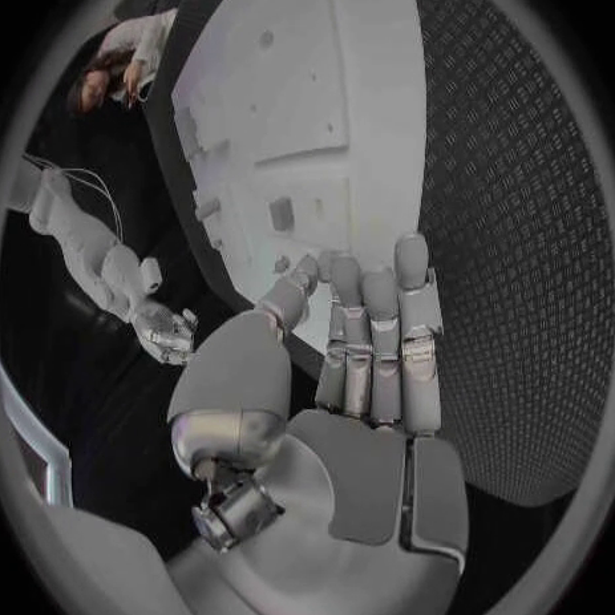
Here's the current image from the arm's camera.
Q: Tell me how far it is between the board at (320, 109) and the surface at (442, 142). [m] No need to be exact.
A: 0.08 meters
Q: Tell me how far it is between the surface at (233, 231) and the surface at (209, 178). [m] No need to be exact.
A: 0.08 meters
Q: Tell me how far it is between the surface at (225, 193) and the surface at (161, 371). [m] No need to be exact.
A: 0.93 meters
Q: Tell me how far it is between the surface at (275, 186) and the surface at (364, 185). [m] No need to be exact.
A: 0.09 meters
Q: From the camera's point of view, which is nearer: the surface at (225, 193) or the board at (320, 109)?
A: the board at (320, 109)
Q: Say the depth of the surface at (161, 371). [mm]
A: 752 millimeters
